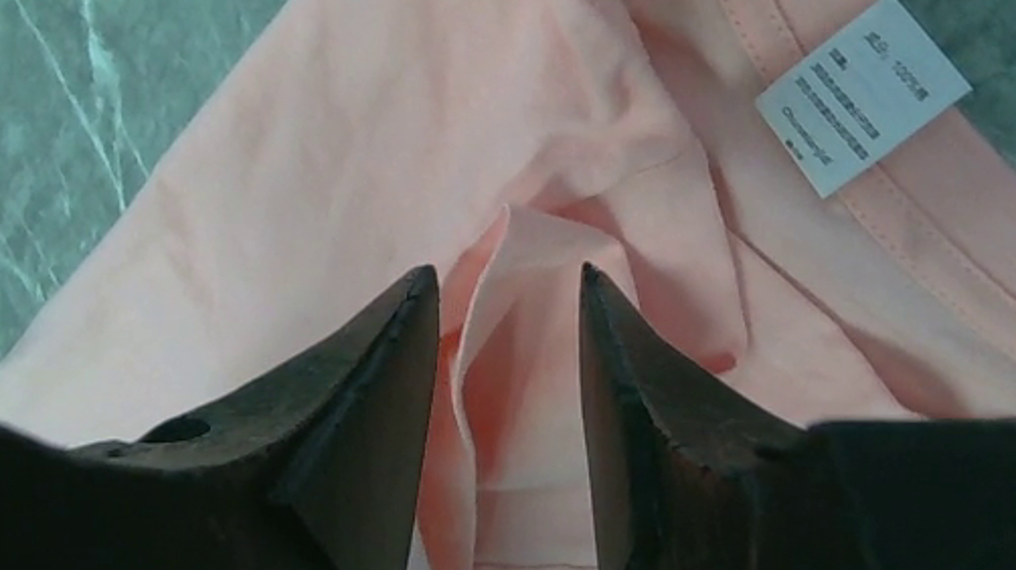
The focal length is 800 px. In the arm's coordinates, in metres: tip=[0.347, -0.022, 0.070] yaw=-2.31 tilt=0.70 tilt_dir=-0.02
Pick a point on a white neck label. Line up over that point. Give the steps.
White neck label: pixel (879, 79)
Going straight down, the gripper lands at: (609, 204)
Error right in the picture: about 0.055 m
Error up in the picture: about 0.035 m
Picture right, in the arm's axes = (cos(yaw), sin(yaw)) = (cos(-2.31), sin(-2.31)) = (-0.674, -0.739)
Picture up, in the arm's axes = (-sin(yaw), cos(yaw)) = (0.739, -0.674)
Move = error right * picture right + error up * picture up = 0.055 * (-0.674, -0.739) + 0.035 * (0.739, -0.674) = (-0.011, -0.064) m
Goal = tip + move = (0.347, -0.022) + (-0.011, -0.064) = (0.336, -0.086) m
Distance to move = sqrt((-0.011)^2 + (-0.064)^2) = 0.065 m
Lined up to begin with (within 0.02 m)? 0.065 >= 0.02, so no
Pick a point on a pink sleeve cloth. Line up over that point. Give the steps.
Pink sleeve cloth: pixel (502, 96)
Going straight down, the gripper lands at: (609, 204)
Error right in the picture: about -0.026 m
Error up in the picture: about 0.024 m
Picture right, in the arm's axes = (cos(yaw), sin(yaw)) = (cos(-2.31), sin(-2.31)) = (-0.674, -0.739)
Picture up, in the arm's axes = (-sin(yaw), cos(yaw)) = (0.739, -0.674)
Move = error right * picture right + error up * picture up = -0.026 * (-0.674, -0.739) + 0.024 * (0.739, -0.674) = (0.035, 0.003) m
Goal = tip + move = (0.347, -0.022) + (0.035, 0.003) = (0.382, -0.019) m
Distance to move = sqrt(0.035^2 + 0.003^2) = 0.035 m
Lined up to begin with (within 0.02 m)? 0.035 >= 0.02, so no
